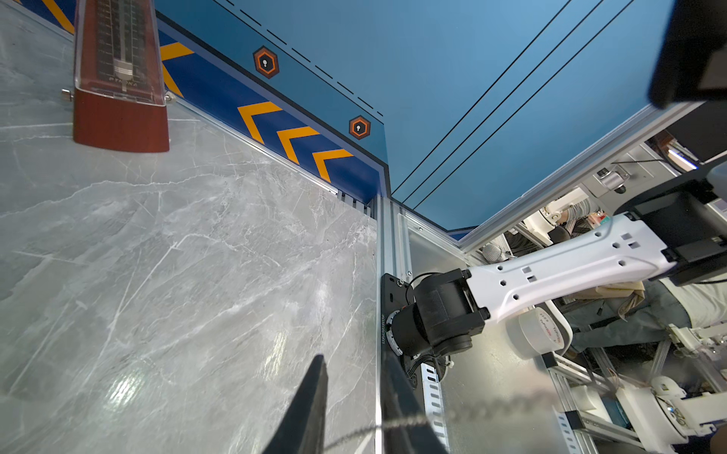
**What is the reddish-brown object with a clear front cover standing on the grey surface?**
A metronome

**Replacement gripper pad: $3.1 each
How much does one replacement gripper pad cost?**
$3.1

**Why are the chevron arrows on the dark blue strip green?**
The chevron arrows are not green; they are yellow-orange.

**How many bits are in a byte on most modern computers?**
Eight bits

**As seen in the photo, which lies farther from the camera: point (365, 224) or point (190, 194)? Return JSON.**
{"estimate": "point (365, 224)"}

**Which one is more distant from the lens: point (293, 415) or the dark red metronome at (120, 97)? Return JSON.**
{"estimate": "dark red metronome at (120, 97)"}

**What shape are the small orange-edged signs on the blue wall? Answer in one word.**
Hexagon

